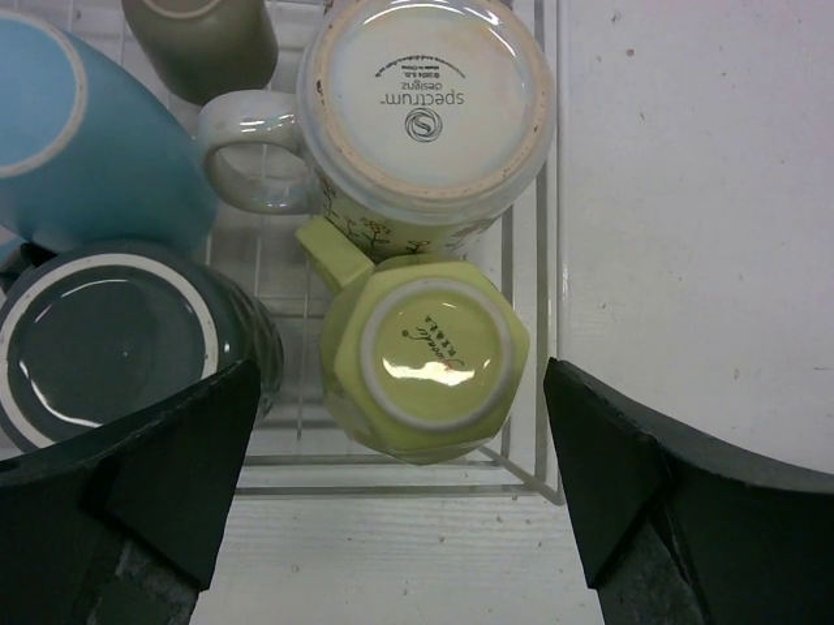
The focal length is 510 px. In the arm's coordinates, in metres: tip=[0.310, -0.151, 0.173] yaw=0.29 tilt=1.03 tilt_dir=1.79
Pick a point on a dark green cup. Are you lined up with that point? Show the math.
Dark green cup: at (111, 339)
Spot straight below the gripper: (396, 400)
Gap right in the image ≈ -0.096 m
Gap up in the image ≈ 0.021 m
Image right, in the arm's axes = (cos(yaw), sin(yaw)) = (cos(0.29), sin(0.29)) = (0.958, 0.286)
Image up, in the arm's axes = (-sin(yaw), cos(yaw)) = (-0.286, 0.958)
Move = gap right · image right + gap up · image up = -0.096 · (0.958, 0.286) + 0.021 · (-0.286, 0.958) = (-0.098, -0.007) m
New position = tip + move = (0.310, -0.151) + (-0.098, -0.007) = (0.212, -0.158) m
Distance to move = √((-0.098)² + (-0.007)²) = 0.098 m
Lined up (within 0.02 m)? 0.098 ≥ 0.02, so no
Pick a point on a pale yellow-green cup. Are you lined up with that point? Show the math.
Pale yellow-green cup: at (425, 354)
Spot straight below the gripper: (396, 400)
Gap right in the image ≈ 0.008 m
Gap up in the image ≈ 0.014 m
Image right, in the arm's axes = (cos(yaw), sin(yaw)) = (cos(0.29), sin(0.29)) = (0.958, 0.286)
Image up, in the arm's axes = (-sin(yaw), cos(yaw)) = (-0.286, 0.958)
Move = gap right · image right + gap up · image up = 0.008 · (0.958, 0.286) + 0.014 · (-0.286, 0.958) = (0.004, 0.016) m
New position = tip + move = (0.310, -0.151) + (0.004, 0.016) = (0.314, -0.135) m
Distance to move = √(0.004² + 0.016²) = 0.016 m
Lined up (within 0.02 m)? 0.016 < 0.02, so yes
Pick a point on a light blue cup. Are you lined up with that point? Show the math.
Light blue cup: at (91, 143)
Spot straight below the gripper: (396, 400)
Gap right in the image ≈ -0.102 m
Gap up in the image ≈ 0.085 m
Image right, in the arm's axes = (cos(yaw), sin(yaw)) = (cos(0.29), sin(0.29)) = (0.958, 0.286)
Image up, in the arm's axes = (-sin(yaw), cos(yaw)) = (-0.286, 0.958)
Move = gap right · image right + gap up · image up = -0.102 · (0.958, 0.286) + 0.085 · (-0.286, 0.958) = (-0.122, 0.052) m
New position = tip + move = (0.310, -0.151) + (-0.122, 0.052) = (0.188, -0.099) m
Distance to move = √((-0.122)² + 0.052²) = 0.133 m
Lined up (within 0.02 m)? 0.133 ≥ 0.02, so no
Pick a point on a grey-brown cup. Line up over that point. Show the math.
Grey-brown cup: at (202, 46)
Spot straight below the gripper: (396, 400)
Gap right in the image ≈ -0.085 m
Gap up in the image ≈ 0.158 m
Image right, in the arm's axes = (cos(yaw), sin(yaw)) = (cos(0.29), sin(0.29)) = (0.958, 0.286)
Image up, in the arm's axes = (-sin(yaw), cos(yaw)) = (-0.286, 0.958)
Move = gap right · image right + gap up · image up = -0.085 · (0.958, 0.286) + 0.158 · (-0.286, 0.958) = (-0.127, 0.127) m
New position = tip + move = (0.310, -0.151) + (-0.127, 0.127) = (0.183, -0.024) m
Distance to move = √((-0.127)² + 0.127²) = 0.180 m
Lined up already (within 0.02 m)? 0.180 ≥ 0.02, so no
